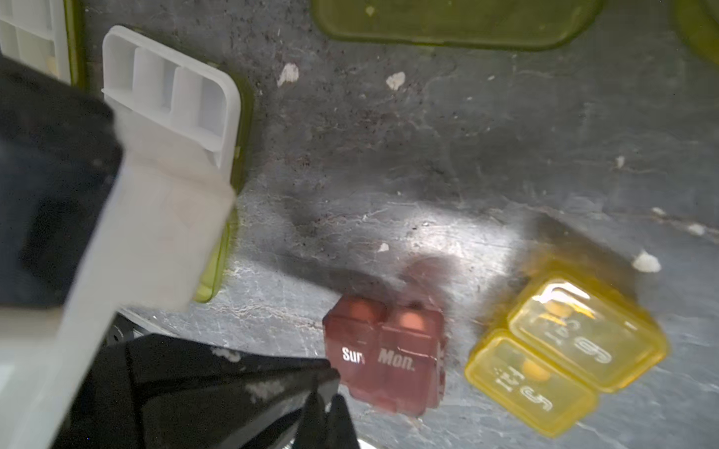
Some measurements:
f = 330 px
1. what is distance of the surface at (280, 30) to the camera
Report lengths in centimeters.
That's 15.3 cm.
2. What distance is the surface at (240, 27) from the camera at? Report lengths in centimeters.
Close to 15.9 cm.
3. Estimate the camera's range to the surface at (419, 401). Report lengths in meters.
Roughly 0.156 m from the viewpoint.
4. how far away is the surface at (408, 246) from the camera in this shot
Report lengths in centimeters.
16.6 cm or so.
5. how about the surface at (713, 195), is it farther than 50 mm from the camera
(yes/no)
yes
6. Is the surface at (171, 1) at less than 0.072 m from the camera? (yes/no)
no
